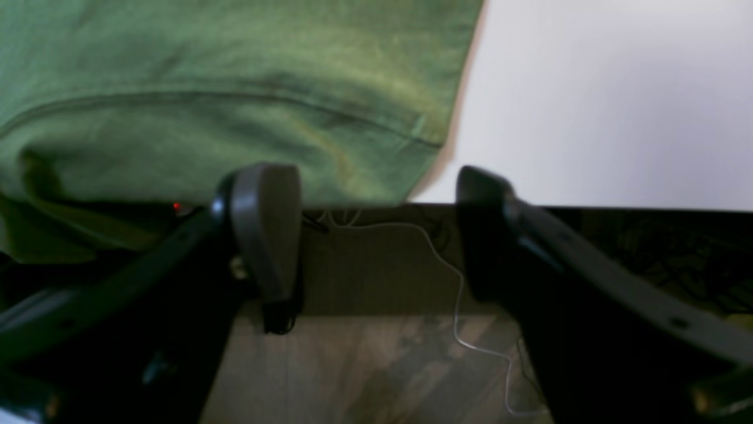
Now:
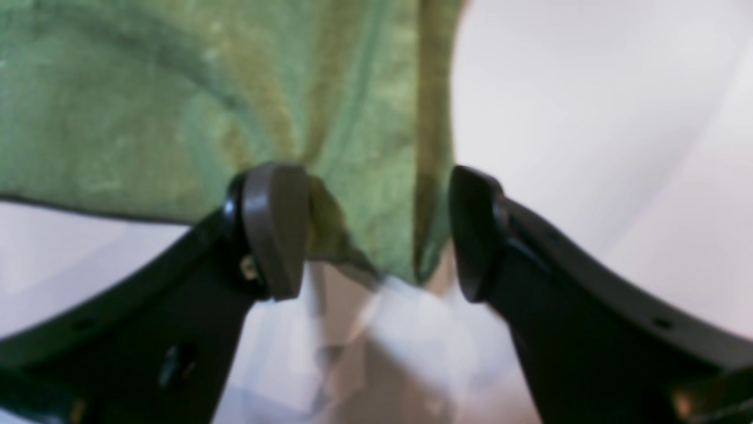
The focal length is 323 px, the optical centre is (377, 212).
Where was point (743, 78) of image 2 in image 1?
out of view
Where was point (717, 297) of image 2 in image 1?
out of view
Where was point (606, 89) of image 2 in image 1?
out of view
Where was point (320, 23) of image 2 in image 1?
out of view
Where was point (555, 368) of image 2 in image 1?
on the gripper
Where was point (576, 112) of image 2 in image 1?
out of view
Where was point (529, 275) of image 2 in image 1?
on the gripper
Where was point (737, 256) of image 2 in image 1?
out of view
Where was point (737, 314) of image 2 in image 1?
out of view
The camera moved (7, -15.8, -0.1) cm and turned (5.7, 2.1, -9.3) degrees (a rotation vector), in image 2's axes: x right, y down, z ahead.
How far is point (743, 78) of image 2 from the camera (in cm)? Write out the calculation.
Same point in image 1: out of view, so can't triangulate
Estimated depth ≈ 14.0 cm
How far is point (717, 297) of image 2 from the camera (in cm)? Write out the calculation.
Same point in image 1: out of view, so can't triangulate
Estimated depth ≈ 15.2 cm
